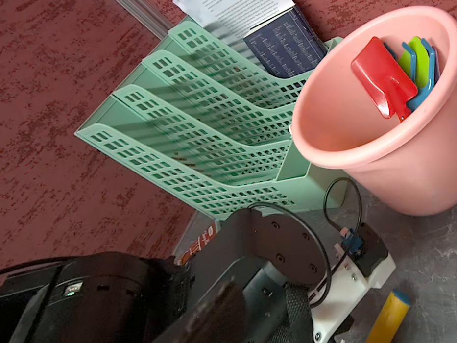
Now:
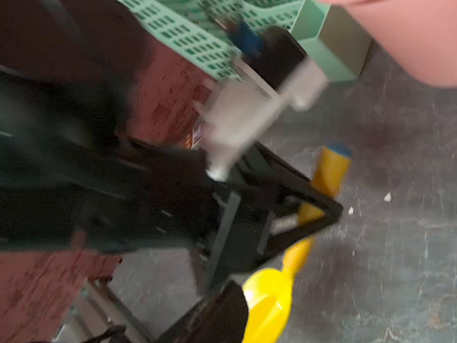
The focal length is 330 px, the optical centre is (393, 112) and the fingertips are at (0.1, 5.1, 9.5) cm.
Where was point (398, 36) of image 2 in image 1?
[383, 183]
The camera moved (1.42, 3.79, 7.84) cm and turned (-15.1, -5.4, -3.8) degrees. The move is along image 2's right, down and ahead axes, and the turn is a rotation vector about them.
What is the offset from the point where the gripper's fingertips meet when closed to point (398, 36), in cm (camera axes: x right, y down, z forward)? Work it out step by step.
In image 1: (383, 183)
Lens distortion: small, but non-square pixels can throw off triangulation
Depth ≈ 29.2 cm
Right of the camera ≈ 0.4 cm
Down from the camera ≈ -6.3 cm
From the fingertips = (right, down, depth) - fingertips = (0.4, -6.3, 29.2) - (0.1, 5.1, 9.5) = (0.3, -11.4, 19.7) cm
Between the fingers? no
